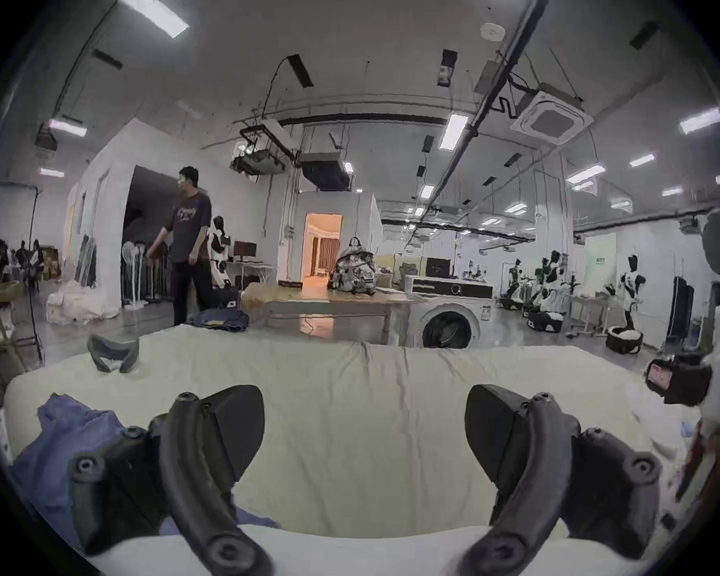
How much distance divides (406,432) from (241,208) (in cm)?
620.4

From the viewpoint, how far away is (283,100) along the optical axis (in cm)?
426.6

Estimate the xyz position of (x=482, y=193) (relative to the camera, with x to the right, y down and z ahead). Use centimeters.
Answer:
(507.5, -390.6, 778.5)

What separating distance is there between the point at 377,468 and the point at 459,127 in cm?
435.2

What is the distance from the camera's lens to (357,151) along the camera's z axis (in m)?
6.976

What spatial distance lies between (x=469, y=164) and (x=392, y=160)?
296.6 centimetres

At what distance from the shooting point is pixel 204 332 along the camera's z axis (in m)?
0.748

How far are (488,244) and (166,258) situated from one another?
9.488 meters

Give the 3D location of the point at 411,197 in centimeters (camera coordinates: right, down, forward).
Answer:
(203.6, -353.7, 815.0)

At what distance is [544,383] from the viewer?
0.526 m

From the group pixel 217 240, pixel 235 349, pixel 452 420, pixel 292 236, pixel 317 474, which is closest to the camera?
pixel 317 474

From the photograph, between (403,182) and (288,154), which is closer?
(288,154)

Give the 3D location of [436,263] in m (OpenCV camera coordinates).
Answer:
(2.756, -0.874, 7.740)

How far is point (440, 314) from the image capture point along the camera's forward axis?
4.721 ft

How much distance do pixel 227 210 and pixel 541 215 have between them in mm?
8793

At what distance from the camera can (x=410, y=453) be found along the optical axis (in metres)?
0.333

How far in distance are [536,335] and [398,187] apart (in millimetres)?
7244

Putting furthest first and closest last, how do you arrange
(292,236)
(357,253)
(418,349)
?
(292,236) > (357,253) > (418,349)

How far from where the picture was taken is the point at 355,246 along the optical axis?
4.437ft

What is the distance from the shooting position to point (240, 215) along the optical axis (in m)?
5.132

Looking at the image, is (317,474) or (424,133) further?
(424,133)

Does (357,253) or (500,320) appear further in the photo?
(500,320)

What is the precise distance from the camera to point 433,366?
734mm
